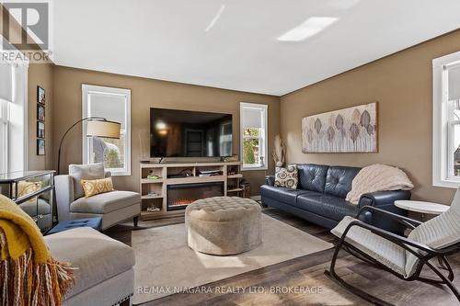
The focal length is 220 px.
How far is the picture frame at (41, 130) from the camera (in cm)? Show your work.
Edge pixels: (40, 121), (40, 137)
Real size ≈ 22.9 cm
Apparent size = 137 − 121 = 16 px
Depth = focal length × real size ÷ apparent size = 220 × 22.9 ÷ 16 = 314.9 cm
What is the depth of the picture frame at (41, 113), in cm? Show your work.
Edge pixels: (40, 105), (40, 121)
Real size ≈ 22.9 cm
Apparent size = 121 − 105 = 16 px
Depth = focal length × real size ÷ apparent size = 220 × 22.9 ÷ 16 = 314.9 cm
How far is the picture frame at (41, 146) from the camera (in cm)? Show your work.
Edge pixels: (40, 138), (40, 155)
Real size ≈ 23.7 cm
Apparent size = 155 − 138 = 17 px
Depth = focal length × real size ÷ apparent size = 220 × 23.7 ÷ 17 = 306.7 cm
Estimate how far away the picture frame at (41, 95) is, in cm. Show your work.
Edge pixels: (41, 86), (41, 103)
Real size ≈ 23.9 cm
Apparent size = 103 − 86 = 17 px
Depth = focal length × real size ÷ apparent size = 220 × 23.9 ÷ 17 = 309.3 cm
